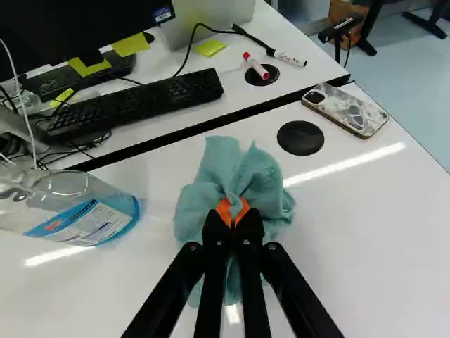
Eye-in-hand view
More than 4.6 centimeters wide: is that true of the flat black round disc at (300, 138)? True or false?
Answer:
true
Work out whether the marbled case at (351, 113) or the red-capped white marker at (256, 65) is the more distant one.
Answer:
Probably the red-capped white marker.
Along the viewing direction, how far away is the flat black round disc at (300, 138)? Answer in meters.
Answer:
The depth is 0.338 meters.
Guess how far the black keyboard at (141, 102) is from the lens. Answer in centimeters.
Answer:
40.6 centimeters from the camera.
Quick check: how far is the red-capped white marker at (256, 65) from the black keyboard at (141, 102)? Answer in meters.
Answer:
Roughly 0.304 meters.
